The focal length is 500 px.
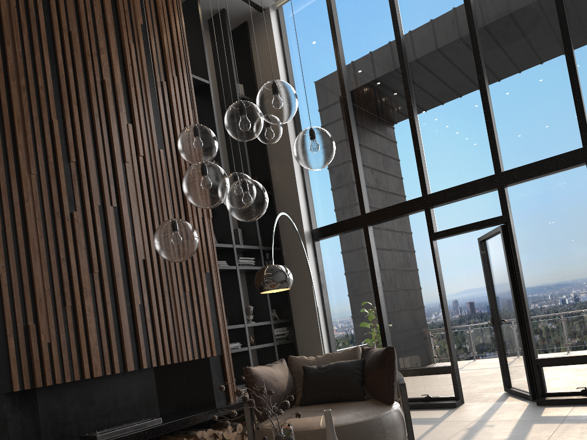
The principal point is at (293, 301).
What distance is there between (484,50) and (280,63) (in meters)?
2.82

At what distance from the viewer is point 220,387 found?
2.89 meters

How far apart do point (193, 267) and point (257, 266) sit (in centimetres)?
137

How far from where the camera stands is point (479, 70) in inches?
219

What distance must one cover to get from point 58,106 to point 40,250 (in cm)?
141

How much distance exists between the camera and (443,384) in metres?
6.06

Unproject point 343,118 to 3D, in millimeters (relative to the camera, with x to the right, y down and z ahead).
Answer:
(670, -2469, 6775)

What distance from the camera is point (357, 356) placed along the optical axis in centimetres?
511

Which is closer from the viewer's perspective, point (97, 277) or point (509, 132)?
point (97, 277)

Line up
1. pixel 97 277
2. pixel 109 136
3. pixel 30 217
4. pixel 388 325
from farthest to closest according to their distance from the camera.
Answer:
pixel 388 325
pixel 109 136
pixel 97 277
pixel 30 217

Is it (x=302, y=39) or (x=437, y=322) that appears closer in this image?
(x=437, y=322)

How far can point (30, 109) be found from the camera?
4411mm

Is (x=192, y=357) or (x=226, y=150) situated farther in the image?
(x=226, y=150)

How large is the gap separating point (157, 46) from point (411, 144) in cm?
319

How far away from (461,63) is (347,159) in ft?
5.81

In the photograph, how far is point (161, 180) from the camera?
540cm

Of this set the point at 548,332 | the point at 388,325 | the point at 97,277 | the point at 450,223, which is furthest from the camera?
the point at 388,325

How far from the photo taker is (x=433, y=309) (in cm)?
612

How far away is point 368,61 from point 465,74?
4.41 feet

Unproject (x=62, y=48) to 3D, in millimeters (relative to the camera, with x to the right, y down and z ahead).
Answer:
(-2191, -2400, 4753)

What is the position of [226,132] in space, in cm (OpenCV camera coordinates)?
(-95, -239, 707)

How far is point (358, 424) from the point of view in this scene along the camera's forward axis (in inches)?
155

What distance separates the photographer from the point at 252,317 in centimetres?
665
